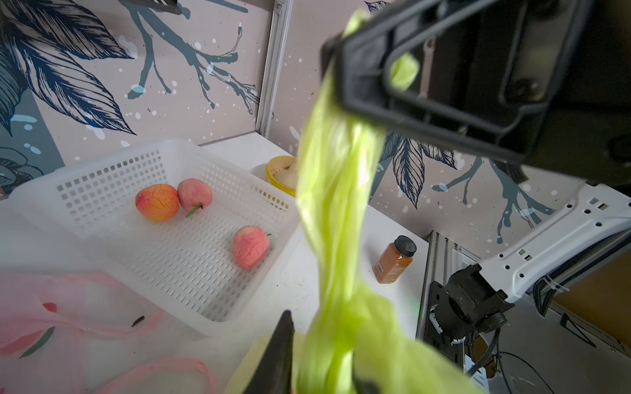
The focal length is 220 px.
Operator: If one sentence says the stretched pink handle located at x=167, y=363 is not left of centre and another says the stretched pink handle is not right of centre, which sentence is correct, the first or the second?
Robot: the second
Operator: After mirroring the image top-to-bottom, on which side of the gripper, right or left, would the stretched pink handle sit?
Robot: left
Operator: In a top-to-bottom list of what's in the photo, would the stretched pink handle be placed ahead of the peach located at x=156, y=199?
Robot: no
